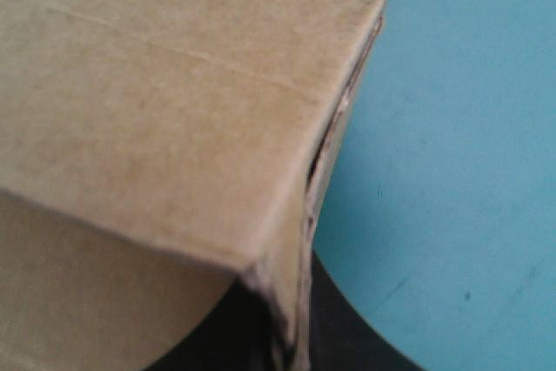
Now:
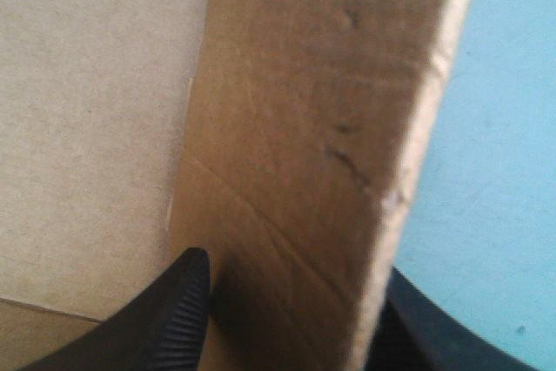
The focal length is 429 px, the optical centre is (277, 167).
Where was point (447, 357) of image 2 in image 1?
on the gripper
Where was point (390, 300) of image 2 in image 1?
on the gripper
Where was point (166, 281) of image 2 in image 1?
on the gripper
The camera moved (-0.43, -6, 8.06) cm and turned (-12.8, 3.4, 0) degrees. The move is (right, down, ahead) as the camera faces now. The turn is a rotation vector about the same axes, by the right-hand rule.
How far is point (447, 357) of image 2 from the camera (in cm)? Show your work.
Same point in image 1: it moves with the camera, so can't triangulate
Depth by eye ≈ 7.1 cm
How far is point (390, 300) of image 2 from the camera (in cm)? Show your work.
Same point in image 1: it moves with the camera, so can't triangulate
Depth by eye ≈ 9.2 cm
